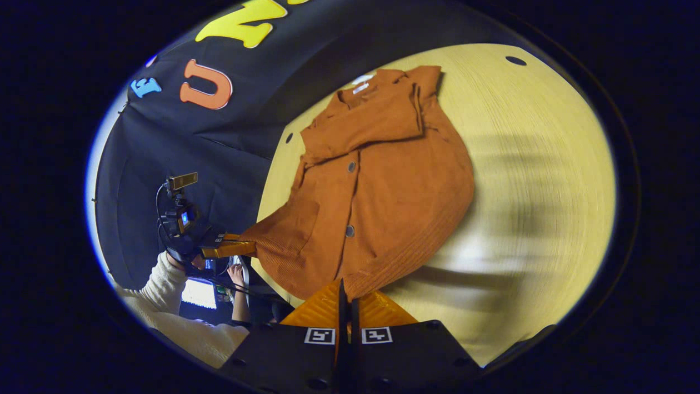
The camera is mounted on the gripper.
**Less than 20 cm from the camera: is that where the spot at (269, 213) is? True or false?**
false

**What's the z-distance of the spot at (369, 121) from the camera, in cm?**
32.6

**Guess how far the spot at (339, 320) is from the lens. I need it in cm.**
7.4

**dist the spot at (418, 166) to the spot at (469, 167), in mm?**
75

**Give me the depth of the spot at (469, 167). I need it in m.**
0.186

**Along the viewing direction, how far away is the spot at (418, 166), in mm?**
240

